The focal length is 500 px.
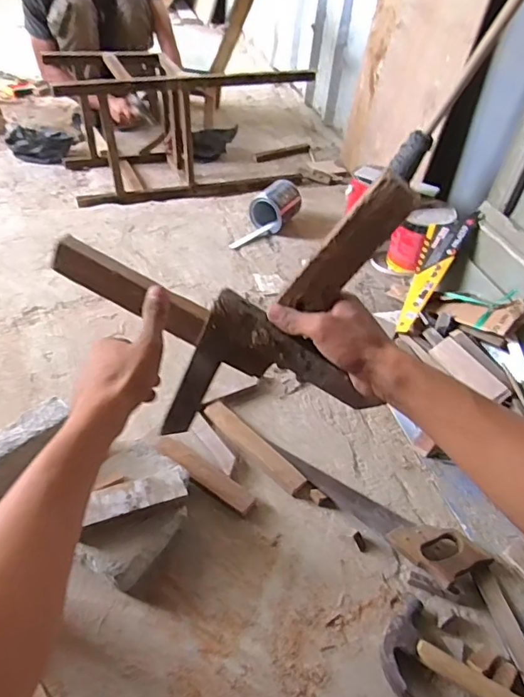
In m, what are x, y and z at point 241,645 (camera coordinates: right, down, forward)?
(-0.028, 0.419, 0.676)

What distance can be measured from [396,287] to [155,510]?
851 mm

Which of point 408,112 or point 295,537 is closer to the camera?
point 295,537

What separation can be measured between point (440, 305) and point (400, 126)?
0.632 meters

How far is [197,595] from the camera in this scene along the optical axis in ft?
2.375

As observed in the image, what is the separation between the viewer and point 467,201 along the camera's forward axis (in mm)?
1419

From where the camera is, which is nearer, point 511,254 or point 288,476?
point 288,476

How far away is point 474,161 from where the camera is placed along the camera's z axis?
1.353m

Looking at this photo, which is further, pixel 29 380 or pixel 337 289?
pixel 29 380

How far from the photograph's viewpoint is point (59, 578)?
1.007 ft

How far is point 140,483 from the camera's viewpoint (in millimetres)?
743

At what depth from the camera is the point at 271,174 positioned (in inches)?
73.30

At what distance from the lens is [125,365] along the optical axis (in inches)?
16.57

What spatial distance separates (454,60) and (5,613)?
1.462 metres

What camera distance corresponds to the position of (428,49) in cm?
137.4

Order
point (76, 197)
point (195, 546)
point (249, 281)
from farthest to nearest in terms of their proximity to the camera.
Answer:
point (76, 197) > point (249, 281) > point (195, 546)

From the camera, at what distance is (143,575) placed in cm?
72.0

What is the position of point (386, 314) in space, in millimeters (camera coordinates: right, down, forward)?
(313, -81, 1239)

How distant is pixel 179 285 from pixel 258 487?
2.002ft

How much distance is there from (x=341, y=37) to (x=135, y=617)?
2.145m

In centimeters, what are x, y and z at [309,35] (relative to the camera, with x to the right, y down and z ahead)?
(21.2, -135.1, 224.6)

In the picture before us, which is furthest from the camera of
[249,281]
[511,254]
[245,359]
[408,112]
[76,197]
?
[76,197]

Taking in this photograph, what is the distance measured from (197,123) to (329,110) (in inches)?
22.40
